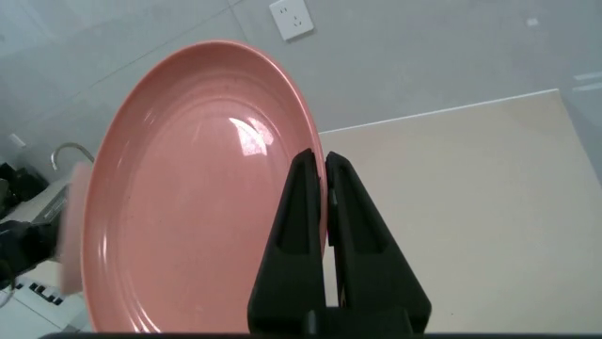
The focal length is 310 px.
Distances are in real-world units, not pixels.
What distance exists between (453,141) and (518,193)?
0.559 ft

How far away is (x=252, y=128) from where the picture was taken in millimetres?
153

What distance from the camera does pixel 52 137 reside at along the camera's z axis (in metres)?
1.46

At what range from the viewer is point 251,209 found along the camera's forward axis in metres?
0.15

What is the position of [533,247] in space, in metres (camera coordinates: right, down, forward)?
(0.293, 0.095, 0.378)

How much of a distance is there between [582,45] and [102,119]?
1485 millimetres

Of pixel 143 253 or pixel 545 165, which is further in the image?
pixel 545 165

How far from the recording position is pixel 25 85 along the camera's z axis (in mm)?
1268

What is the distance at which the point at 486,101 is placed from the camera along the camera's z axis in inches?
26.47

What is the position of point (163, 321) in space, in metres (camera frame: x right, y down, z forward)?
(-0.071, 0.080, 0.161)

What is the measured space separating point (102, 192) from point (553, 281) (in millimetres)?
448

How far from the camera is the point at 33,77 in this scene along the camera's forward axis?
3.970 ft

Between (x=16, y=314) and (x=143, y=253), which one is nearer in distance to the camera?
(x=143, y=253)

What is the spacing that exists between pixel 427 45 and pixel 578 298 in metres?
0.51

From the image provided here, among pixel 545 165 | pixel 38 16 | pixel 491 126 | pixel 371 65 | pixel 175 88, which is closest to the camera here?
pixel 175 88

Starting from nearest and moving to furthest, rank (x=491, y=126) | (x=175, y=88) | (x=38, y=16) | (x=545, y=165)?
(x=175, y=88)
(x=545, y=165)
(x=491, y=126)
(x=38, y=16)

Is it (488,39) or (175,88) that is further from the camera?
(488,39)

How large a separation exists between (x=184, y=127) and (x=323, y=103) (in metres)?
0.68

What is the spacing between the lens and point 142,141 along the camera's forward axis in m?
0.18

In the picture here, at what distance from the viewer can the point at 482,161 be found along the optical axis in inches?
20.39

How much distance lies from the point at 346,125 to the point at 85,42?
874mm

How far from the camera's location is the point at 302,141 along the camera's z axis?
12.9 centimetres

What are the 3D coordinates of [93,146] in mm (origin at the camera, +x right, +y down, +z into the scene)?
(-937, -112, 1395)
